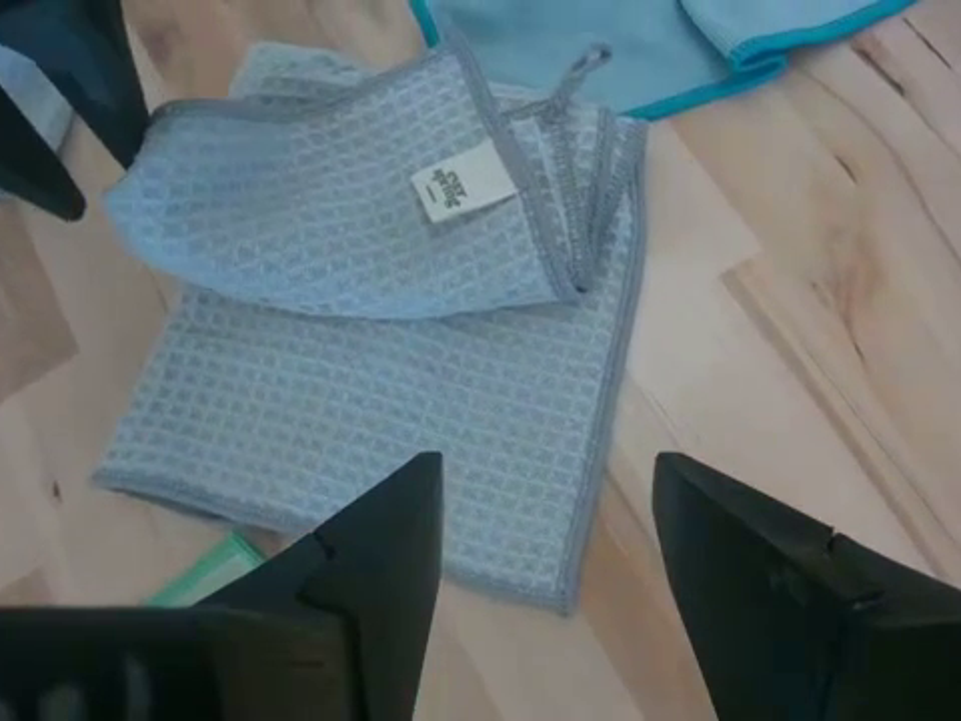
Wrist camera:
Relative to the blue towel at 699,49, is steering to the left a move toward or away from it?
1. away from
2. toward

1.

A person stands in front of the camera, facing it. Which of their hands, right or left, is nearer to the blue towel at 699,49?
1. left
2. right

1.

